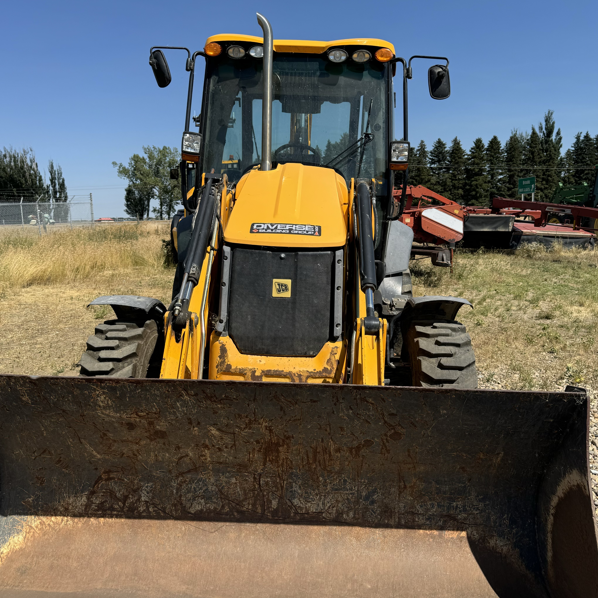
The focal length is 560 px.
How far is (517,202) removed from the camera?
1925 cm

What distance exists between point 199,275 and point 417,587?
6.82ft

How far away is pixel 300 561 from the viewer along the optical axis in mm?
2582

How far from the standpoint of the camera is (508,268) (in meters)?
14.1

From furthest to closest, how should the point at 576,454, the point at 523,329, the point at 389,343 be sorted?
the point at 523,329 → the point at 389,343 → the point at 576,454

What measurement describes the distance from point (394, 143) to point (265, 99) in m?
1.35

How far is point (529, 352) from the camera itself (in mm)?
6779

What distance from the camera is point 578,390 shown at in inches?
95.8

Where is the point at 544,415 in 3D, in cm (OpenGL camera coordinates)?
(110, -52, -252)

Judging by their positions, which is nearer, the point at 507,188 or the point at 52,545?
the point at 52,545

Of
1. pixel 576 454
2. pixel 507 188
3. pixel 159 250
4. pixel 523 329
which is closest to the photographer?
pixel 576 454

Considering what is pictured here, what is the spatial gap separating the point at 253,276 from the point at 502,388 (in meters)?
3.26

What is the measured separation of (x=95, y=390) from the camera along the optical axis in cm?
264

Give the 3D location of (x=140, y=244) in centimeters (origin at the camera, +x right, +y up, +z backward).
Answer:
(-505, 172, -1790)

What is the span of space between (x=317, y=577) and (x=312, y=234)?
6.43 feet

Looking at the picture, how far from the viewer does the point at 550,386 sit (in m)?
5.55

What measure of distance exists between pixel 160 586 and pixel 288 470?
76cm

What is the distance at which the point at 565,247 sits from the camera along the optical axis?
1770 cm

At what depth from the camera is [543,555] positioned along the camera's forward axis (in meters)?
2.51

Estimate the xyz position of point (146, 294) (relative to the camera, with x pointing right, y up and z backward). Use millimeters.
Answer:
(-2944, 82, -10889)

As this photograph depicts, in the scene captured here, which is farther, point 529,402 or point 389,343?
point 389,343

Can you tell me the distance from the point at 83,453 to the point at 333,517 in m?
1.26
